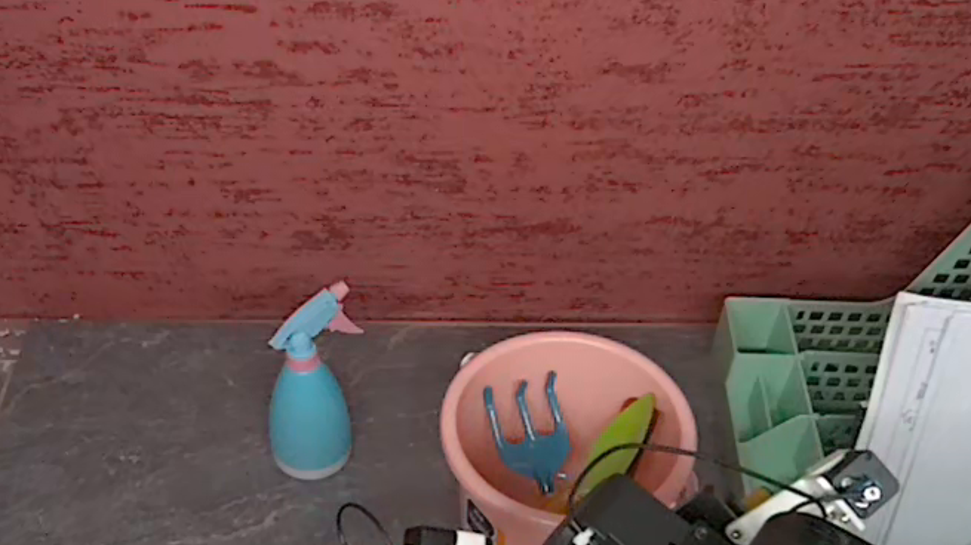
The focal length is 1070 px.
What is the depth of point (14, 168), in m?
1.102
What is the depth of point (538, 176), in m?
1.104
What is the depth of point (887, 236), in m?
1.171
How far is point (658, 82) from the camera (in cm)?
102.0
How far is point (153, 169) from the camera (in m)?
1.104
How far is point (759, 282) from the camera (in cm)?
122.6
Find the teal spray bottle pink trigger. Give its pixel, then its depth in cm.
(312, 418), 106.0 cm
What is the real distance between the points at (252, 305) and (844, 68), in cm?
67.3
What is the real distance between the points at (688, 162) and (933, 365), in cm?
34.5
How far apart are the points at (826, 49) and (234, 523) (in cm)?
72.1
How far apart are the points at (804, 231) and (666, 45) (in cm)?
29.8
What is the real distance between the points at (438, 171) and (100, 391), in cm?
43.8
